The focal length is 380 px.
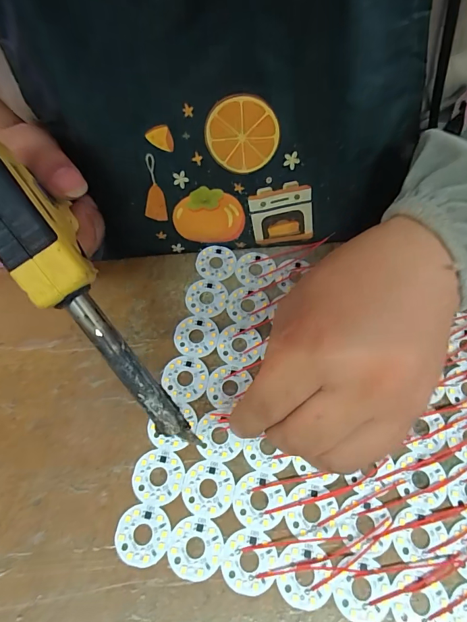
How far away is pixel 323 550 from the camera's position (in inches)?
8.41

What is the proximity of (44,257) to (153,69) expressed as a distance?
0.123 metres

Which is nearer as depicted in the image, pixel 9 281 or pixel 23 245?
pixel 23 245

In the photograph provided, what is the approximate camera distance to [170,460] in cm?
23.3

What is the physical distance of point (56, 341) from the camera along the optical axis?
0.880 ft

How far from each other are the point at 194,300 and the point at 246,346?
0.051 m

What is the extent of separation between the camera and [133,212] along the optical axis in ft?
0.884

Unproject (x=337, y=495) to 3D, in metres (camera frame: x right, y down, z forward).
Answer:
(0.061, 0.109, 0.225)

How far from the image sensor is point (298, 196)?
26.0 cm

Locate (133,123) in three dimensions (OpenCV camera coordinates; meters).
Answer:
(-0.060, -0.113, 0.230)

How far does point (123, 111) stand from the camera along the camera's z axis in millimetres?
225

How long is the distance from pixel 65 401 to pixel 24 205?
0.447 feet

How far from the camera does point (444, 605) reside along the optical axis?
0.665 ft

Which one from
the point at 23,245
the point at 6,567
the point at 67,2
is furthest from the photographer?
the point at 6,567

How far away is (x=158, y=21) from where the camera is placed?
194 mm

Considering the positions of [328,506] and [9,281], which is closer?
[328,506]

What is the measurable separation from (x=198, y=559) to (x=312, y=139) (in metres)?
0.251

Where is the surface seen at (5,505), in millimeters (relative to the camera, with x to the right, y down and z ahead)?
(-135, 115, 225)

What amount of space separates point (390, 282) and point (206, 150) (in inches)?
5.63

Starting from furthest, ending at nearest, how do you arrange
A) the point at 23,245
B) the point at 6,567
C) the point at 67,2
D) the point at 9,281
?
the point at 9,281
the point at 6,567
the point at 67,2
the point at 23,245

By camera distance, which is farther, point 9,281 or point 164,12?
point 9,281

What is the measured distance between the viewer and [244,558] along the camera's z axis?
21.2cm

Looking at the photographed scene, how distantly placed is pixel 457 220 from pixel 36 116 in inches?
10.17
